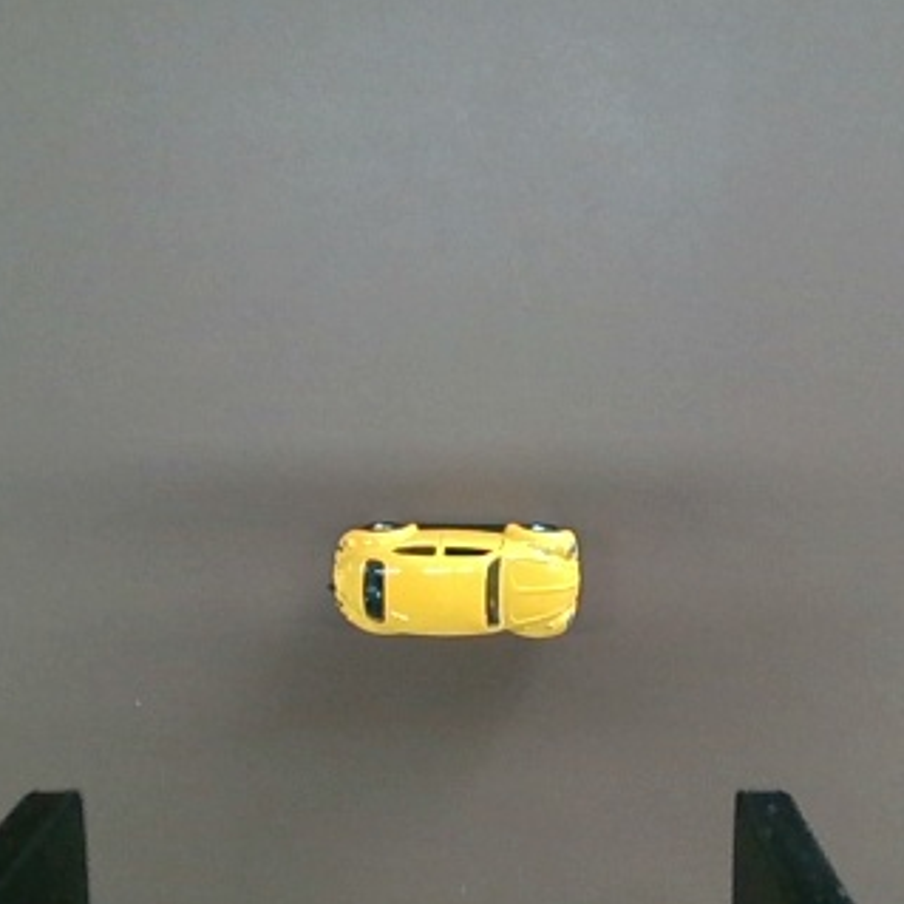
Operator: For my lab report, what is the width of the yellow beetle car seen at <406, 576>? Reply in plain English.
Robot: The yellow beetle car seen at <406, 576> is approximately 1.8 inches in width.
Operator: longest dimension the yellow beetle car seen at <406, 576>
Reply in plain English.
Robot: The maximum extent of the yellow beetle car seen at <406, 576> is roughly 4.1 inches.
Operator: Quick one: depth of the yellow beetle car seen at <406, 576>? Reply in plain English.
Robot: The yellow beetle car seen at <406, 576> appears at a camera distance of 17.8 inches.
